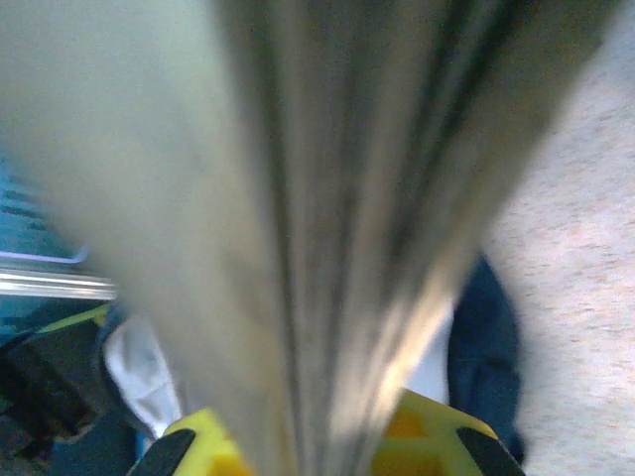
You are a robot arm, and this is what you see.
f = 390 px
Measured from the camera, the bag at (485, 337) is 27.5 cm away.
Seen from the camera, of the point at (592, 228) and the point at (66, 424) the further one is the point at (592, 228).
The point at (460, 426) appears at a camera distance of 6.2 cm.
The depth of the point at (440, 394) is 27.5 cm.
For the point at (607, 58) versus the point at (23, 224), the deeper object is the point at (23, 224).
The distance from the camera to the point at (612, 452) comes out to 23.3 cm.
